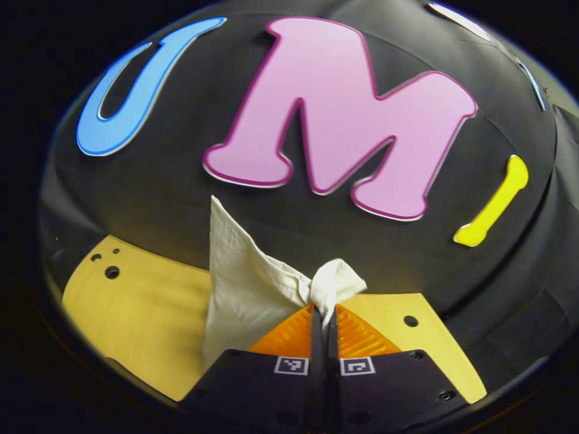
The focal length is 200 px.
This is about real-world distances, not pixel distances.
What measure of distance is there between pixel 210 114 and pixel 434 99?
0.30m

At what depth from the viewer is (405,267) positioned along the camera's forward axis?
1.310ft

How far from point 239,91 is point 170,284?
492mm

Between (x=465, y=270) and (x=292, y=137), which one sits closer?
(x=292, y=137)

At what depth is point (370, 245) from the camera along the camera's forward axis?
0.34 metres

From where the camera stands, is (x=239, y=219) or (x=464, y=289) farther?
(x=464, y=289)

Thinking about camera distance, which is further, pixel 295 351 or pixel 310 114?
pixel 310 114

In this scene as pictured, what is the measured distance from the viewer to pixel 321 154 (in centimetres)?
22.7

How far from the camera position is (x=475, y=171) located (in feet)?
0.72

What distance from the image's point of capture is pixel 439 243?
33.8cm

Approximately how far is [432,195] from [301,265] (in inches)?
11.77

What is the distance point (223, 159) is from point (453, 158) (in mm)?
345

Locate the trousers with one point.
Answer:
[254, 283]

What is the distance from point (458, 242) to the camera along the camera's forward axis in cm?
33.3

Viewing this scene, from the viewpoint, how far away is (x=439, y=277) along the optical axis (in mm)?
447

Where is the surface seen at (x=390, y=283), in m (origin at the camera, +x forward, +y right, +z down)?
(0.459, 0.277, 0.214)

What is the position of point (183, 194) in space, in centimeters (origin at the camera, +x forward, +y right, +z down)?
(27.4, -17.1, -4.0)

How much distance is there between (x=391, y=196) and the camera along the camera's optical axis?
0.27m
